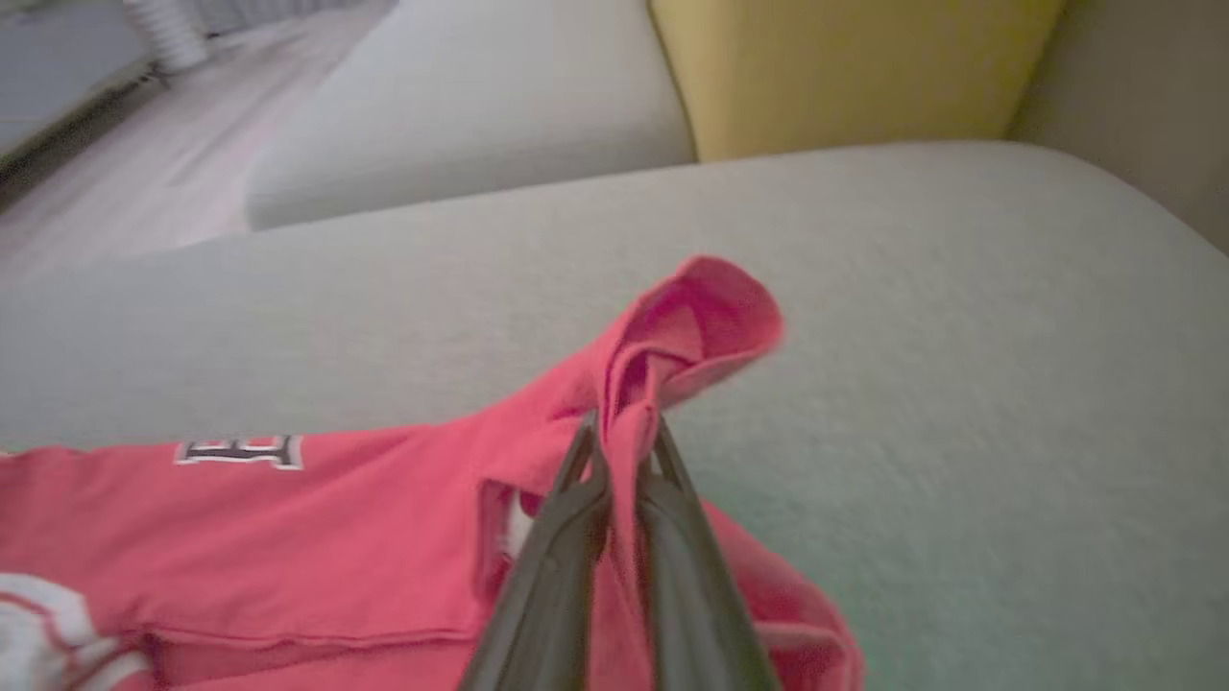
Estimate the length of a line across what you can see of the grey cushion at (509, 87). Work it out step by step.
Actual span ≈ 50.6 cm
Edge pixels: (289, 122), (665, 63)
Span in the image = sqrt((665 - 289)^2 + (122 - 63)^2) = 381 px
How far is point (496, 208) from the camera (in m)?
0.362
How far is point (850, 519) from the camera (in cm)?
18.3
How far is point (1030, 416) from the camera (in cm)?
19.8
